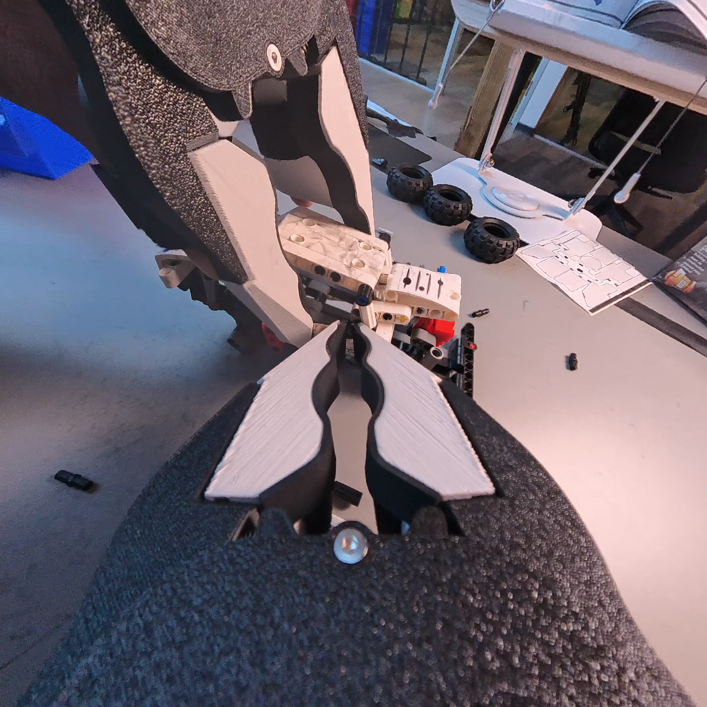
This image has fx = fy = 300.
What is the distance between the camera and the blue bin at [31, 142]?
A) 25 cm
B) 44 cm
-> A)
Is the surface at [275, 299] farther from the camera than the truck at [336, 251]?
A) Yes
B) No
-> B)
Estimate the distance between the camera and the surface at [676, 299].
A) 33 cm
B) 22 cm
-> A)
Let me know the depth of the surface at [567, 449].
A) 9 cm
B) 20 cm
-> B)
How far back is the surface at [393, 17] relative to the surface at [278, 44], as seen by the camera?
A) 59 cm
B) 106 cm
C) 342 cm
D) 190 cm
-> C)
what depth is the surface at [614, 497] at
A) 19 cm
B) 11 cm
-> A)
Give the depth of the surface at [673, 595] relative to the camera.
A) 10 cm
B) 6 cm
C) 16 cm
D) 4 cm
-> C)
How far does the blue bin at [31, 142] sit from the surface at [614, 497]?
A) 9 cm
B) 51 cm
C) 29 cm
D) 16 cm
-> B)
